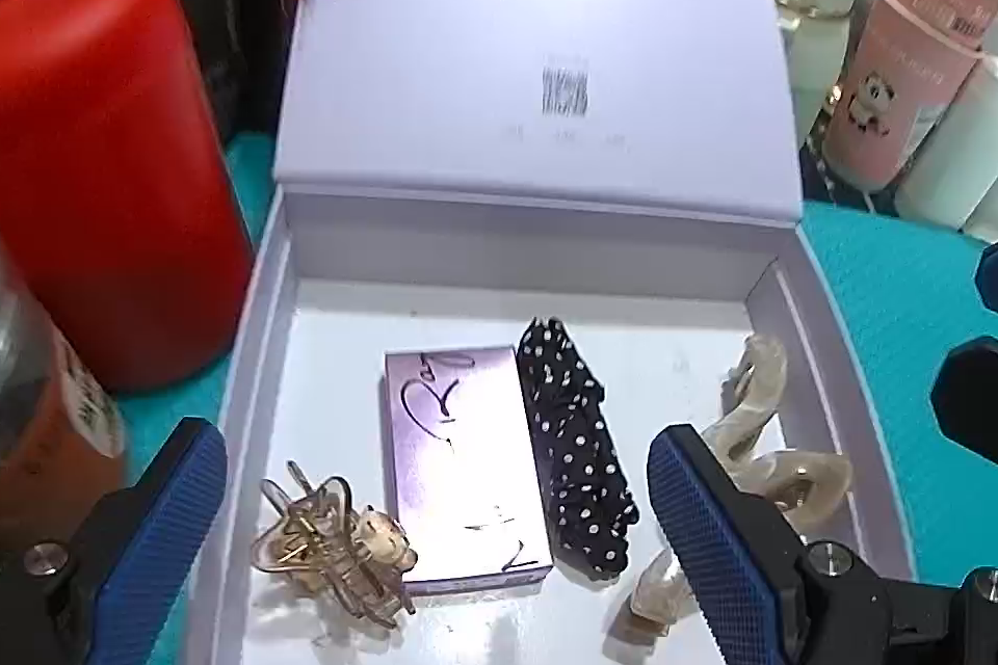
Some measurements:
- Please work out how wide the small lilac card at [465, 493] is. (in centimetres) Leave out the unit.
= 5.1
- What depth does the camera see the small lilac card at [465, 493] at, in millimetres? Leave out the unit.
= 206
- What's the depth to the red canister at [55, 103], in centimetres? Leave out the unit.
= 14.8
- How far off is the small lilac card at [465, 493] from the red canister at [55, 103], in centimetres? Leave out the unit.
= 17.6
